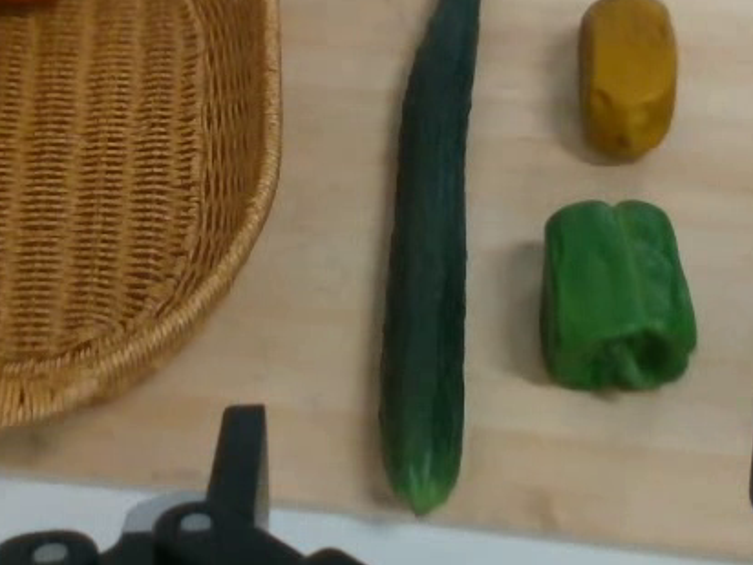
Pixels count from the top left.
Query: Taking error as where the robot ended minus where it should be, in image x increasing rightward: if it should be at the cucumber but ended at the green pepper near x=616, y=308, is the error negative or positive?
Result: Positive
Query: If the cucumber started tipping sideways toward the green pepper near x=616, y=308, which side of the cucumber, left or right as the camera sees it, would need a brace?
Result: Right
